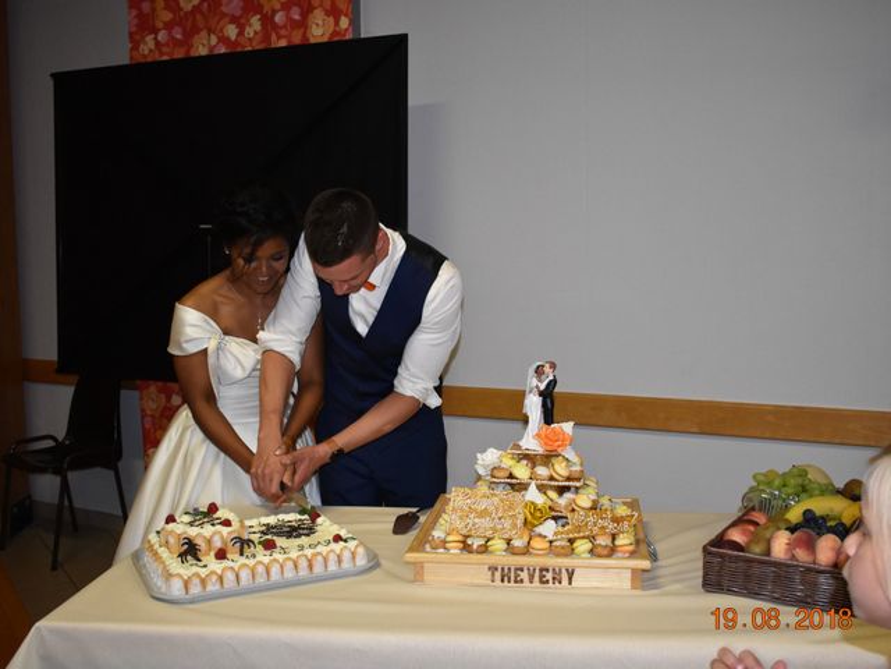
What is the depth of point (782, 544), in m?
1.638
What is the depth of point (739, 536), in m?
1.737
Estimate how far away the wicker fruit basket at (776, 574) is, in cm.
162.3
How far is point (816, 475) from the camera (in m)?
2.082
